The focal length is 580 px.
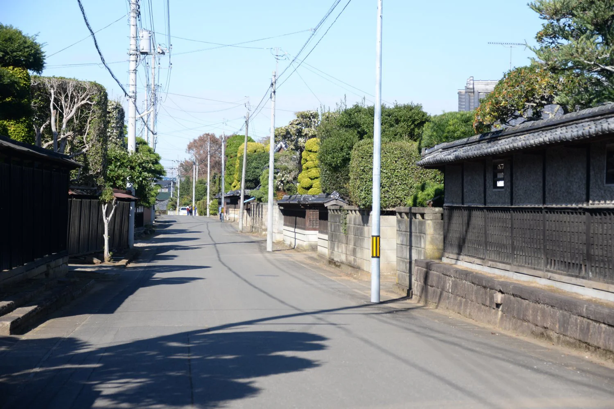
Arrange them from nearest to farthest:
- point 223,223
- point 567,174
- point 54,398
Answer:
point 54,398
point 567,174
point 223,223

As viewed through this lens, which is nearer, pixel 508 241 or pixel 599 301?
pixel 599 301

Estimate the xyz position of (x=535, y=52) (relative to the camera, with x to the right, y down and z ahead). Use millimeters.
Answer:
(4951, -3308, 12547)

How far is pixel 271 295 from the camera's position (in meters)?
15.1

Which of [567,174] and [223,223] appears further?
[223,223]

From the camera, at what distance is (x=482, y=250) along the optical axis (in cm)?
1307

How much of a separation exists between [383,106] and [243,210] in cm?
2943

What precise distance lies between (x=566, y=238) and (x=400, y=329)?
3.30m

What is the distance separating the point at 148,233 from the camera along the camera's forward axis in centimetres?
4688

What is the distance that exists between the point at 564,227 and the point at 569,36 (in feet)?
16.2

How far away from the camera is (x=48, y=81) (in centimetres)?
2202

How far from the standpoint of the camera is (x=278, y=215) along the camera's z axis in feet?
139

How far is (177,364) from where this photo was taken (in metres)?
7.34

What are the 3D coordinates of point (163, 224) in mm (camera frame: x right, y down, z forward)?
(-16406, 2270, 66125)

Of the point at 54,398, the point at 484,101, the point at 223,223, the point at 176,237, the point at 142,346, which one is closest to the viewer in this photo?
the point at 54,398

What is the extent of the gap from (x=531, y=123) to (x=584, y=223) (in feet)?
8.15

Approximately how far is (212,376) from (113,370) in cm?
127

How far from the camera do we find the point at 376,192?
574 inches

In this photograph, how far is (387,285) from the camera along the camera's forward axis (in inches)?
726

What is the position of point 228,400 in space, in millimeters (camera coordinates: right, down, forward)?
(-798, 1985, 5859)

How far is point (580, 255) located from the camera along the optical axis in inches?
378

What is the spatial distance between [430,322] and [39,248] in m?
9.17

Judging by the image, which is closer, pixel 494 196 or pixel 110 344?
pixel 110 344
